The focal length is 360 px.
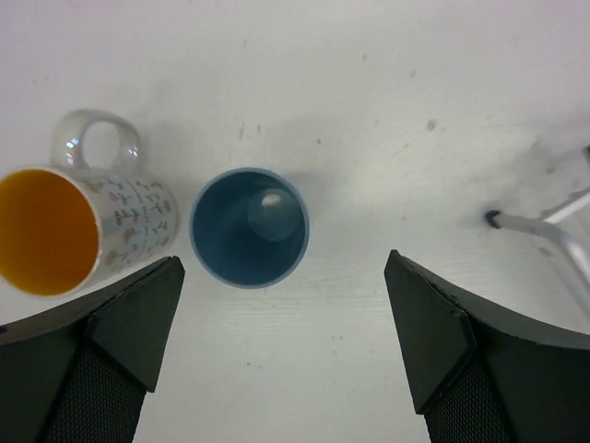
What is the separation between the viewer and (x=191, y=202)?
337 millimetres

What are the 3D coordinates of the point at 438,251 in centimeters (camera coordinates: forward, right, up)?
(32.0, 12.3, -2.4)

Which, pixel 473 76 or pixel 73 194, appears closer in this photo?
pixel 73 194

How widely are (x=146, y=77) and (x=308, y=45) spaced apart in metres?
0.151

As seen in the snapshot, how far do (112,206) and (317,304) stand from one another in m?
0.192

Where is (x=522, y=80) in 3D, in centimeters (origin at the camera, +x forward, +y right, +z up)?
(29.6, 18.4, 11.9)

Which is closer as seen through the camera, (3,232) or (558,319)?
(3,232)

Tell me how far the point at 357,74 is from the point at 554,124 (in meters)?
0.170

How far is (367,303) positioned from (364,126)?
6.24 inches

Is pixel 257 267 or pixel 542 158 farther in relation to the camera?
pixel 542 158

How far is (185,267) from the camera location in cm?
34.4

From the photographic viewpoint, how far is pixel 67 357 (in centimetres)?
8.0

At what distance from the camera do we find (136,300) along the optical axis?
11.3 centimetres

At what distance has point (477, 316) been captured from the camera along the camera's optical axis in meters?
0.085

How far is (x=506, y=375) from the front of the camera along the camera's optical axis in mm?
71

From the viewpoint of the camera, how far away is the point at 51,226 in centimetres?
25.5

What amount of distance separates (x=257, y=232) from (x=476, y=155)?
0.203 meters

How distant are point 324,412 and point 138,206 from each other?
25.7cm

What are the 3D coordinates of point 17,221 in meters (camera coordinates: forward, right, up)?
(0.238, -0.189, 0.002)

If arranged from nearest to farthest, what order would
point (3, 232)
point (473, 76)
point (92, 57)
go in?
1. point (3, 232)
2. point (473, 76)
3. point (92, 57)

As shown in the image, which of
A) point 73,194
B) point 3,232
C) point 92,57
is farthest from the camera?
point 92,57

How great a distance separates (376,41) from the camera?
303 mm

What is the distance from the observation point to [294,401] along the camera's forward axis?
351mm
